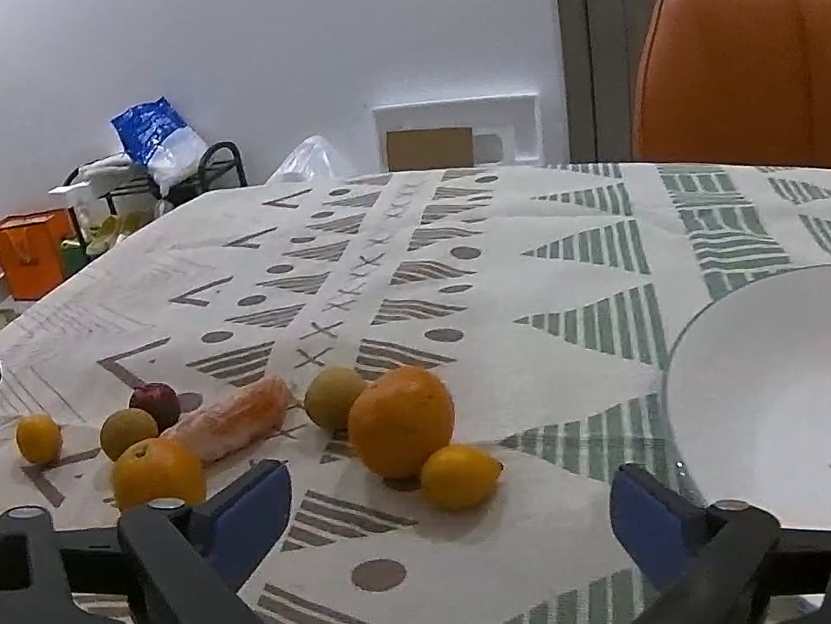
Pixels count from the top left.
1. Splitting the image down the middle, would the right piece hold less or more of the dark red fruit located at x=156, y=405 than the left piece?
less
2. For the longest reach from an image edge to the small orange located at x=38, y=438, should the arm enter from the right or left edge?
right
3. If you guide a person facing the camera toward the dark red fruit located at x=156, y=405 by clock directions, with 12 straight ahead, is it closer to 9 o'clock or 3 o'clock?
3 o'clock
